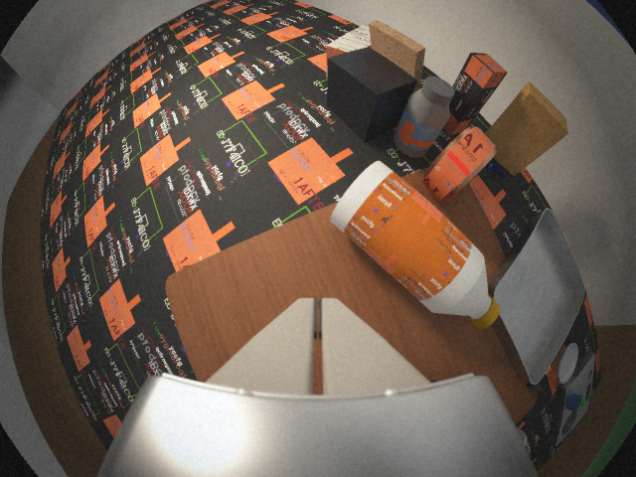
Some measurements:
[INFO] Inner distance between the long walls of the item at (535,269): 0.161 m
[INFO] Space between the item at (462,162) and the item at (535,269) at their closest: 0.102 m
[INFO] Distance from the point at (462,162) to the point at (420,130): 0.062 m
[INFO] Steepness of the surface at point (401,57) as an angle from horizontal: 74 degrees
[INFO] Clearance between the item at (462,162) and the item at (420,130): 0.021 m
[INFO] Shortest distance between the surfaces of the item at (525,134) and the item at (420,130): 0.091 m
